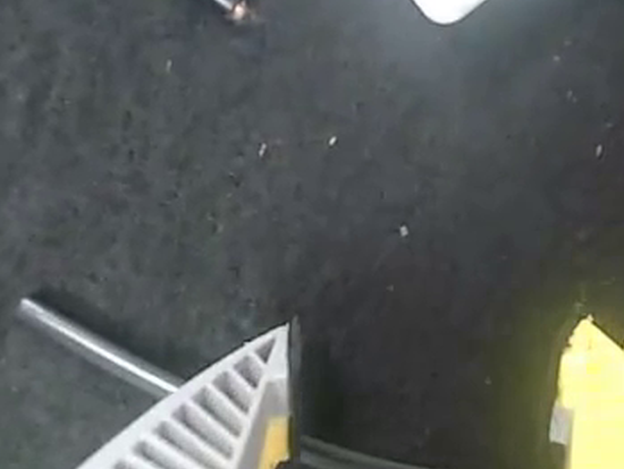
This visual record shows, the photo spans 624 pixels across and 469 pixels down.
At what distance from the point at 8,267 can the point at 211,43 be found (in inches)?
1.74

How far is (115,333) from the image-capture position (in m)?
0.124

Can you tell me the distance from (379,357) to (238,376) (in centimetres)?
2.6

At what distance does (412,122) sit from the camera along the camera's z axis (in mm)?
123

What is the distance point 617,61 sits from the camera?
4.84 inches

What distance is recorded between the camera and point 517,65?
0.402 ft

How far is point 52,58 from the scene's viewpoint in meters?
0.121

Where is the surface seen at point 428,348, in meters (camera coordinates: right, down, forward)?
(0.018, 0.018, 0.125)

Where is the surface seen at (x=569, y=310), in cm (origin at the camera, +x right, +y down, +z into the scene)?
(4.1, 1.2, 12.5)

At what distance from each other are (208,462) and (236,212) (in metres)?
0.040

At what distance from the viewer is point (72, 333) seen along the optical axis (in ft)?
0.406

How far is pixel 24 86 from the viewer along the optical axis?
0.121 meters

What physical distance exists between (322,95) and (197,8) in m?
0.022

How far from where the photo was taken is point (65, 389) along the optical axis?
125 millimetres

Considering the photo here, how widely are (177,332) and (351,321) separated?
2.6 cm

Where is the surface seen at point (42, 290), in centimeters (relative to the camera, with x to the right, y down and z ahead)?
(-4.0, 0.8, 12.4)

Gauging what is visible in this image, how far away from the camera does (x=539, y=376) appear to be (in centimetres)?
12.6

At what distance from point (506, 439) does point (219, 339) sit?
48mm
